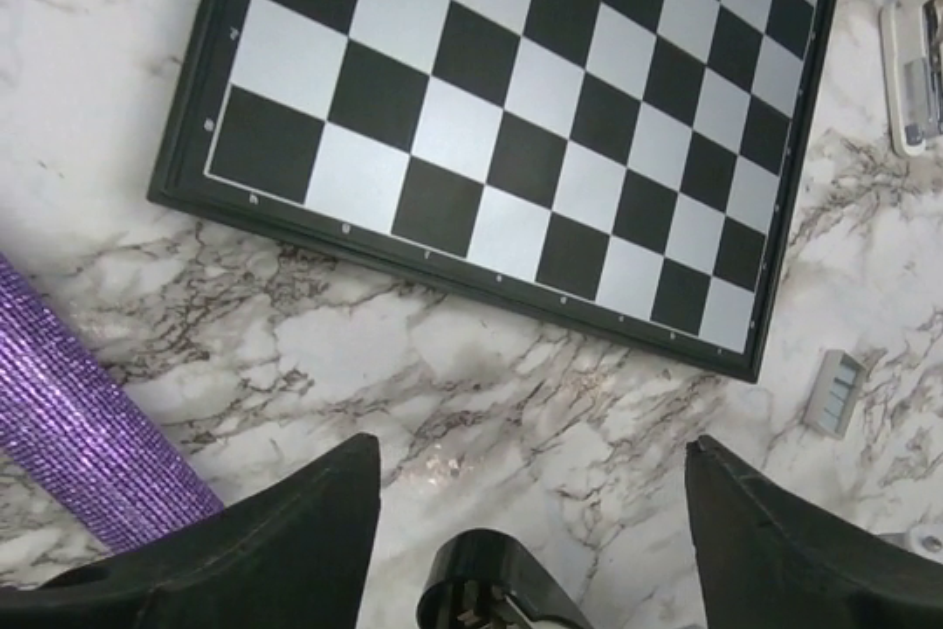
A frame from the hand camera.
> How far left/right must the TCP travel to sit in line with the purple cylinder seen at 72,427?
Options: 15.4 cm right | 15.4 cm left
15.4 cm left
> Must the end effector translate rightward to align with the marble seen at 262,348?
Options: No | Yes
No
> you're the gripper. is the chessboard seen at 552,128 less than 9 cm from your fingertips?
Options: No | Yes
No
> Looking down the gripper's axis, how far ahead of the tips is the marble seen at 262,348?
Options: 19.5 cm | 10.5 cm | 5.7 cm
10.5 cm
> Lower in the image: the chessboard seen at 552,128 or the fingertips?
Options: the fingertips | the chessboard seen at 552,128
the fingertips
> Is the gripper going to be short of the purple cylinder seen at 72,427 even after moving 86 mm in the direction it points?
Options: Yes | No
No
